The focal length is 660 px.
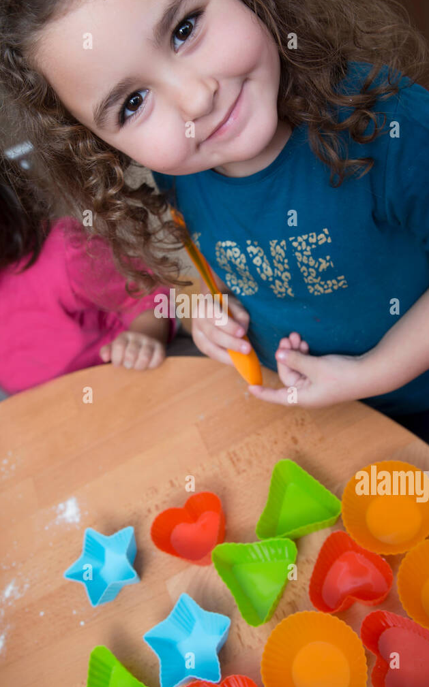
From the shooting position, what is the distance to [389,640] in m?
0.55

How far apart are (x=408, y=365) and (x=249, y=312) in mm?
228

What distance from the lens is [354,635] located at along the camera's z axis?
1.80ft

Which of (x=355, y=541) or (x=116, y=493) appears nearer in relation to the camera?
(x=355, y=541)

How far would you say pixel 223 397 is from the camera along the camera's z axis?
779 millimetres

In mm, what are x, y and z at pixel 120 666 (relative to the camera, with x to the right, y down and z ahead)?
(-84, 289, 592)

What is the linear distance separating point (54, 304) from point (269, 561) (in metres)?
0.58

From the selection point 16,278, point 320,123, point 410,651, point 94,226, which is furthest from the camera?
point 16,278

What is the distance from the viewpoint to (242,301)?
2.83 feet

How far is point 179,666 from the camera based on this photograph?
584 mm

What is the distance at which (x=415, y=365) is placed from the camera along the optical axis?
0.72 metres

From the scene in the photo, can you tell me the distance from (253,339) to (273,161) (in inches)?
11.4

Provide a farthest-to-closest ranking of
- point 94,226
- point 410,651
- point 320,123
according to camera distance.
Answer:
point 94,226
point 320,123
point 410,651

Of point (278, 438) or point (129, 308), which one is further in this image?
point (129, 308)

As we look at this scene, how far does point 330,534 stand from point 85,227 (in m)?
0.46

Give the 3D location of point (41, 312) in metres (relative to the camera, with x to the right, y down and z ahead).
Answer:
(-0.28, -0.05, 1.05)

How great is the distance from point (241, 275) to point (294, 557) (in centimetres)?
34

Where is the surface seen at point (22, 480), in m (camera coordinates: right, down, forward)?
(-0.23, 0.16, 0.79)

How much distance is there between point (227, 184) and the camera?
710 millimetres

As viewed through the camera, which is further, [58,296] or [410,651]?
[58,296]

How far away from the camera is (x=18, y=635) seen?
2.18 ft

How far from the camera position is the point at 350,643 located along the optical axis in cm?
55

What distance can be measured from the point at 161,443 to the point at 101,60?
418 mm
